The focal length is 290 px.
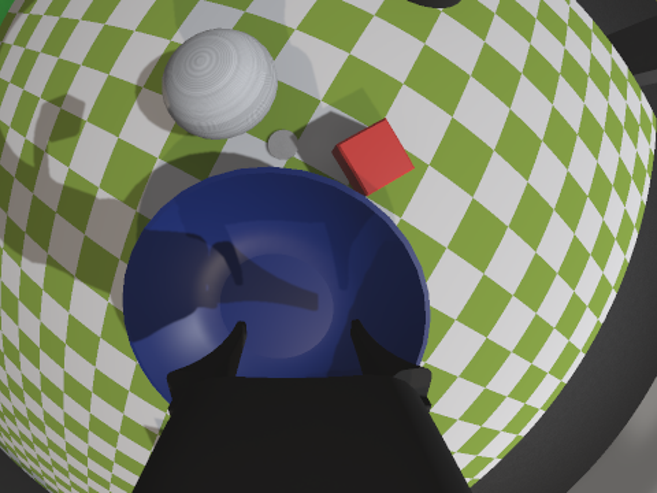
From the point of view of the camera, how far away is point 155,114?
0.545ft

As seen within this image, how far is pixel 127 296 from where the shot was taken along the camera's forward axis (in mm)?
141

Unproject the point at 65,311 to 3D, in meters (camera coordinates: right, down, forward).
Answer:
(-0.247, 0.063, 0.186)

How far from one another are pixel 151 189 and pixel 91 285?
10.6cm

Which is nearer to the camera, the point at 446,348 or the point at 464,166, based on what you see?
the point at 464,166

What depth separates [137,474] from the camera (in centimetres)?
23.1

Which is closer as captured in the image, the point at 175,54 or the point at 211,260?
the point at 175,54

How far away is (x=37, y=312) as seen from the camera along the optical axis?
0.602ft

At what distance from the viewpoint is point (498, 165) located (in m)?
0.19

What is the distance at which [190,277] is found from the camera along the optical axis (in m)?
0.18

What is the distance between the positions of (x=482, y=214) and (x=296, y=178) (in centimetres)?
14.6

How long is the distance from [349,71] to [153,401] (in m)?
0.32

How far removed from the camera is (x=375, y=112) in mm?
179

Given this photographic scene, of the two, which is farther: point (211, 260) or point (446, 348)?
point (446, 348)

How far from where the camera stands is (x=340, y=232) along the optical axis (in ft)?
0.56

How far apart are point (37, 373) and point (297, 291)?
354mm

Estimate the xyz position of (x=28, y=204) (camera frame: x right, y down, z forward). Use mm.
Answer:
(-284, -41, 164)
